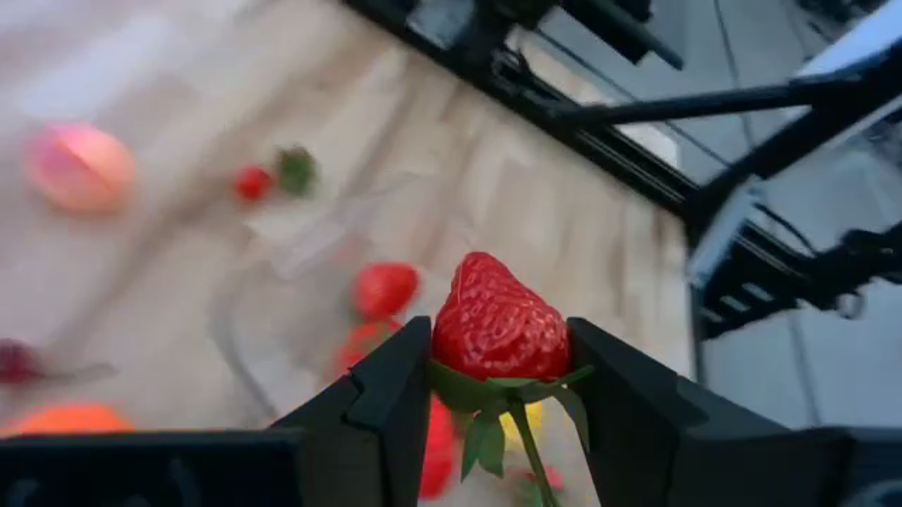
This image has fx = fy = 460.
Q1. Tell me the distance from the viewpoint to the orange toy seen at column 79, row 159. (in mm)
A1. Approx. 263 millimeters

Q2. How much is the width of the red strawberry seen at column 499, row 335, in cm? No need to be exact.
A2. Approx. 3 centimeters

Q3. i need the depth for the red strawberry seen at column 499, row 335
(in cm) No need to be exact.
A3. Approx. 9 centimeters

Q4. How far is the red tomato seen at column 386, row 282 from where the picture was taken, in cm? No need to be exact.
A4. Approx. 32 centimeters

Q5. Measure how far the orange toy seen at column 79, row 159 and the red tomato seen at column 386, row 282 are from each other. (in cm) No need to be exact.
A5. Approx. 20 centimeters

